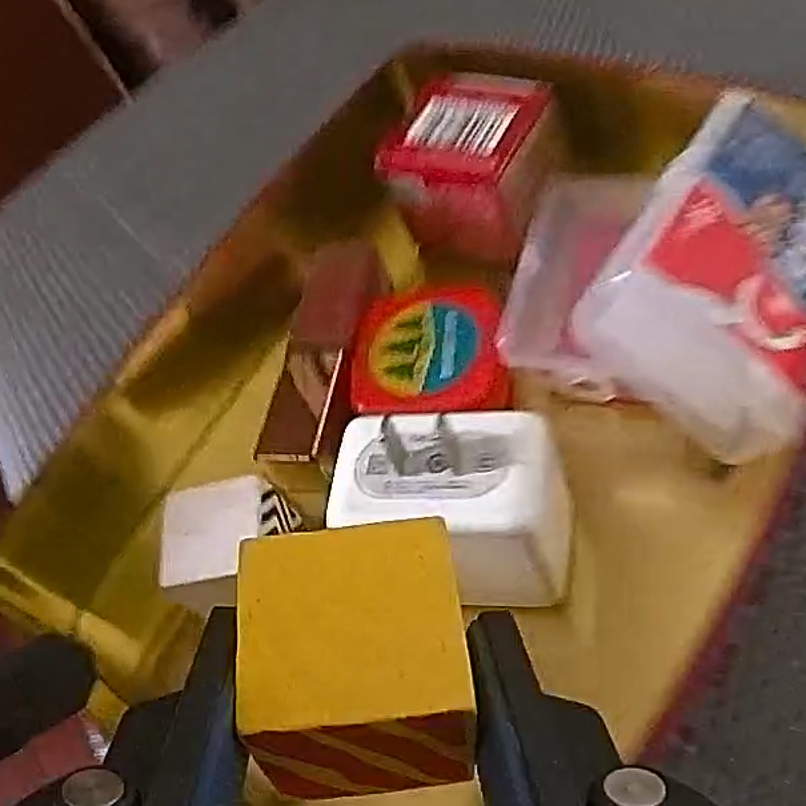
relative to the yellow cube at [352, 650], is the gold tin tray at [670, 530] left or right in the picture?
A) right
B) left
A)
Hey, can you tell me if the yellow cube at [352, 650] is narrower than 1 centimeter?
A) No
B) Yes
A)
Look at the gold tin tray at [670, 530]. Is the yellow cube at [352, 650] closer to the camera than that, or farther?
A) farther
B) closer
B)
